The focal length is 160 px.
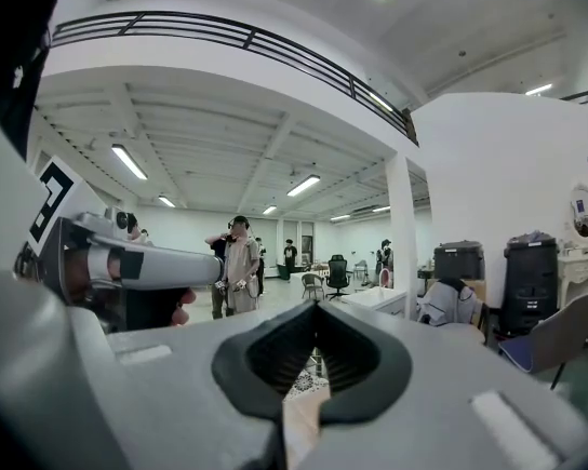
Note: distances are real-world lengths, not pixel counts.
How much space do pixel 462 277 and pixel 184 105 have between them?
3.561 meters

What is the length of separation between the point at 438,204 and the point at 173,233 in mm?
6999

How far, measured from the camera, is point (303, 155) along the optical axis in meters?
2.454

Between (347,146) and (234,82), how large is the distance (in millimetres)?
1760

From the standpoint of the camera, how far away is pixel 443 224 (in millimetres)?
1866

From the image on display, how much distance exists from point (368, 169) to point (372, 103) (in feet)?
3.967

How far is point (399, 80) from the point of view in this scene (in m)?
2.401

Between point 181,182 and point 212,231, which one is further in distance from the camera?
point 212,231

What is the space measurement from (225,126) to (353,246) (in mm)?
5447

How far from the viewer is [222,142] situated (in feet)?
6.861

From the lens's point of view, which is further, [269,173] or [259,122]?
[269,173]

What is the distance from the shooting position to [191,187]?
3831 mm

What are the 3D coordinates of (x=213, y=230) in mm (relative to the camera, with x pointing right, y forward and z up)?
(-2771, 5400, 117)

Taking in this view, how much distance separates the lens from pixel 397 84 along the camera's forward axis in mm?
2545

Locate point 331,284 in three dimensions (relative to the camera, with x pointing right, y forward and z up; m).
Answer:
(0.903, 3.895, -1.247)

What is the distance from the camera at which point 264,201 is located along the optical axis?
518.7 centimetres

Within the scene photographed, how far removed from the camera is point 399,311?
5.262 feet

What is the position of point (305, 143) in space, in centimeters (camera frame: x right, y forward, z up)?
(13.9, 212.1, 132.2)

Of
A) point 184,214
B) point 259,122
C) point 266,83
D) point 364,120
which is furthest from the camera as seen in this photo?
point 184,214

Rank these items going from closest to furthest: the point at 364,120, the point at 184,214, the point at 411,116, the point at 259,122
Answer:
the point at 364,120, the point at 259,122, the point at 411,116, the point at 184,214

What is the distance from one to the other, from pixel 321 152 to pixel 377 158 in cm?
100.0

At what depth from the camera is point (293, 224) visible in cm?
573.0
